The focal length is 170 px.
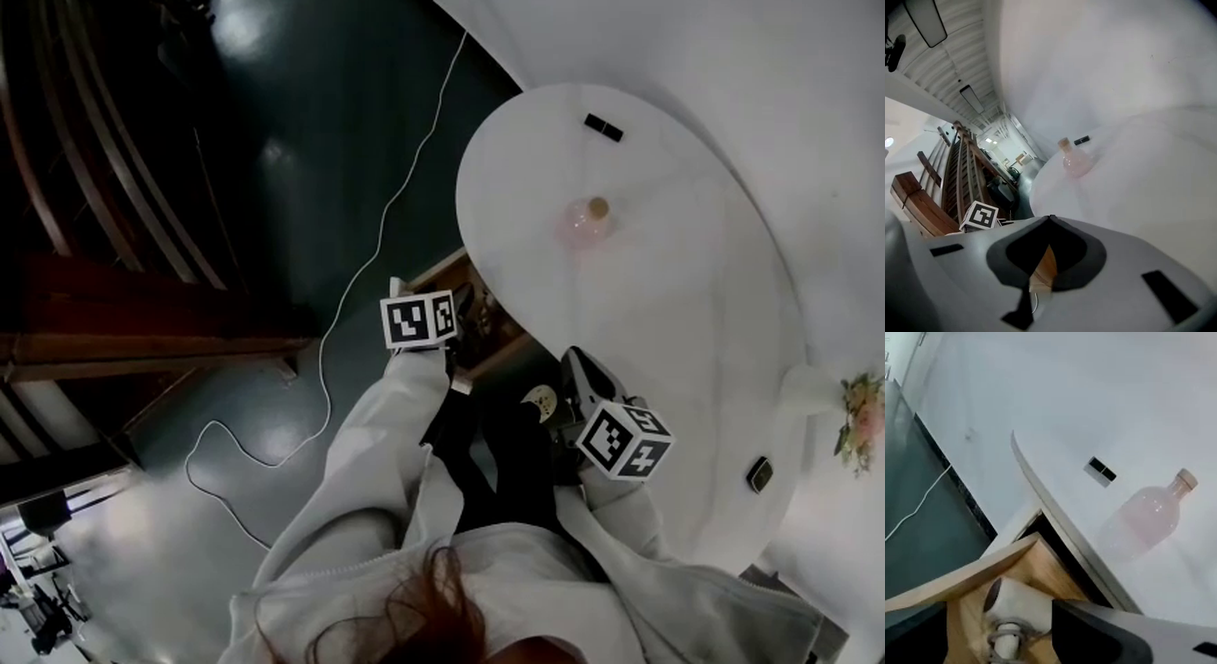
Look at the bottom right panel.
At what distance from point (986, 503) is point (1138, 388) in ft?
3.204

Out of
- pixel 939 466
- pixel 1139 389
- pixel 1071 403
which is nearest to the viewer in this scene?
pixel 1139 389

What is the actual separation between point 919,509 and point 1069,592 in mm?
1034

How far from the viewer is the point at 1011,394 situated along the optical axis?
916 millimetres

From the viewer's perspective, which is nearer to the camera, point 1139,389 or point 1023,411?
point 1139,389

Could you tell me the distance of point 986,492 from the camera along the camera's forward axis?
105.8 cm

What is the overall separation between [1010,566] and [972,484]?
0.951 m

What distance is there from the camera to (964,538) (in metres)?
0.961

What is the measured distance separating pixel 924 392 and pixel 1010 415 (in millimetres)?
1491

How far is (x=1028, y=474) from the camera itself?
0.146 meters

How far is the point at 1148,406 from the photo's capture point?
0.625 meters

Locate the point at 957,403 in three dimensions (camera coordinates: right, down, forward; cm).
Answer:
(-68.1, -76.9, 116.7)

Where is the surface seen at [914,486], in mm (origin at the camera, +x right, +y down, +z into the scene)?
(-922, -99, 969)

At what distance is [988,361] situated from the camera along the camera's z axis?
995mm

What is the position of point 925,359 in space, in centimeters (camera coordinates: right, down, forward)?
(-136.9, -177.1, 149.0)

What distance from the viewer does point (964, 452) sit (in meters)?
1.150

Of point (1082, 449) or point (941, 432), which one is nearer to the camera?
point (1082, 449)

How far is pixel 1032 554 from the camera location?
1.014 feet

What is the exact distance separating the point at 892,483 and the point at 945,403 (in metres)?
0.862

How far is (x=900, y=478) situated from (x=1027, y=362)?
1.106 metres

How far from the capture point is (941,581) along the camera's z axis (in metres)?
0.138

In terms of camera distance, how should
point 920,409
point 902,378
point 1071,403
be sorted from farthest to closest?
point 902,378 > point 920,409 > point 1071,403
